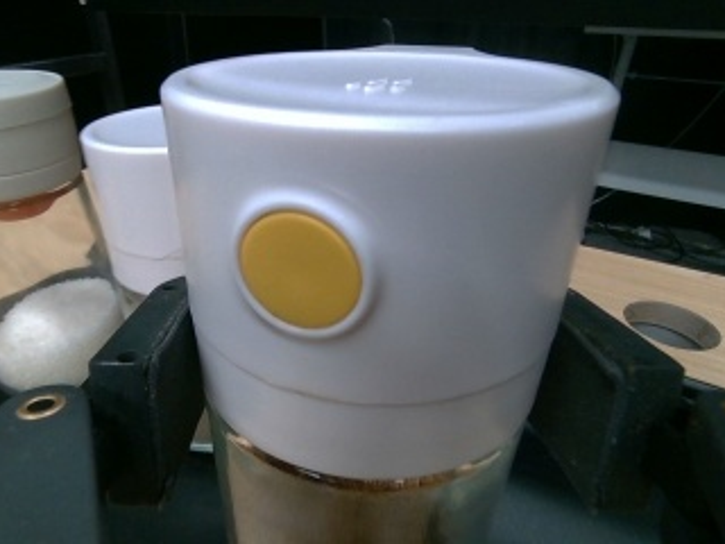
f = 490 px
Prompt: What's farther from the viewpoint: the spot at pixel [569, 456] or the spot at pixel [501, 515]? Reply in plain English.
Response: Of the spot at pixel [569, 456] and the spot at pixel [501, 515], the more distant from the viewpoint is the spot at pixel [501, 515].

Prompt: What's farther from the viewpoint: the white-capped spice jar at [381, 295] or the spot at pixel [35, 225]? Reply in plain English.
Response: Of the white-capped spice jar at [381, 295] and the spot at pixel [35, 225], the more distant from the viewpoint is the spot at pixel [35, 225].

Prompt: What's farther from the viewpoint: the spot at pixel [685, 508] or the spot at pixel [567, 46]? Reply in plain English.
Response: Of the spot at pixel [685, 508] and the spot at pixel [567, 46], the more distant from the viewpoint is the spot at pixel [567, 46].

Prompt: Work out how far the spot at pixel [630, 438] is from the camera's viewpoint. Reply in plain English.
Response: The camera is separated from the spot at pixel [630, 438] by 0.070 m.

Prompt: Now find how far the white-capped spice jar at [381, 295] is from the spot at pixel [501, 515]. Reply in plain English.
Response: The segment joining the spot at pixel [501, 515] and the white-capped spice jar at [381, 295] has a length of 0.168 m.

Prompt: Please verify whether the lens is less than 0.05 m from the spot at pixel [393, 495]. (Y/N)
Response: N.

